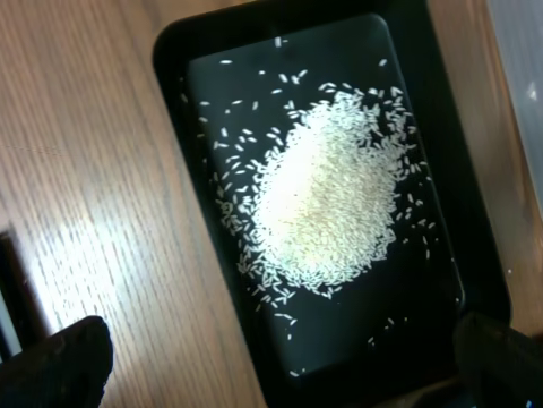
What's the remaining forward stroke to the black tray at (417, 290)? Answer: 16.1 centimetres
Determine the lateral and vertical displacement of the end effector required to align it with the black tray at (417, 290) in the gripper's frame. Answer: Right by 10.9 centimetres and down by 11.7 centimetres
